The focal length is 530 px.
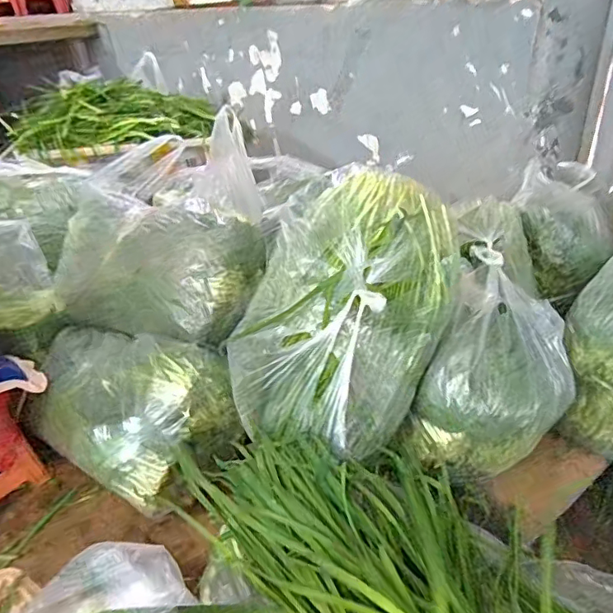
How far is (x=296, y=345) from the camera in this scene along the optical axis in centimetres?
80.0

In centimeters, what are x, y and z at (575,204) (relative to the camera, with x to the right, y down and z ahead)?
(55.3, -20.9, 107.6)

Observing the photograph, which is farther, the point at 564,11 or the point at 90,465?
the point at 564,11

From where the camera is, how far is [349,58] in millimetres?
1731

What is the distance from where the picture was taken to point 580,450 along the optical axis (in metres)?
0.880

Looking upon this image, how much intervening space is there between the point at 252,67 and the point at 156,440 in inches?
56.47

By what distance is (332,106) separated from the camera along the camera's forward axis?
1837mm

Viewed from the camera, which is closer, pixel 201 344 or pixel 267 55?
pixel 201 344

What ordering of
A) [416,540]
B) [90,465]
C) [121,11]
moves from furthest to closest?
[121,11] → [90,465] → [416,540]

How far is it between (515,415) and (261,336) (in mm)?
395

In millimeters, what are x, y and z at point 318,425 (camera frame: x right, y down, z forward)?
(17, 176, 769)

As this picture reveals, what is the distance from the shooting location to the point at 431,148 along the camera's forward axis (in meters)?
1.696

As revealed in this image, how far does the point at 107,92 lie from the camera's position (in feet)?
5.199

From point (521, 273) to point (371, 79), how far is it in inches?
40.03

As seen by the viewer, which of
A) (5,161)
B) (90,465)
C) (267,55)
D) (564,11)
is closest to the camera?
(90,465)

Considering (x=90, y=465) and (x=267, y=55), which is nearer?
(x=90, y=465)

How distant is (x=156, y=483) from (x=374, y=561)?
0.498 metres

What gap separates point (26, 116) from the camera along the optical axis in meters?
1.604

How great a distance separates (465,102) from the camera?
157.5 cm

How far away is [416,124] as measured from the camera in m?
1.696

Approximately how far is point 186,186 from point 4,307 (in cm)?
49.3

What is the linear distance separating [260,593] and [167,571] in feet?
0.608

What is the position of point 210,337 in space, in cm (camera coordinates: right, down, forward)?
(-18.5, 6.1, 103.7)
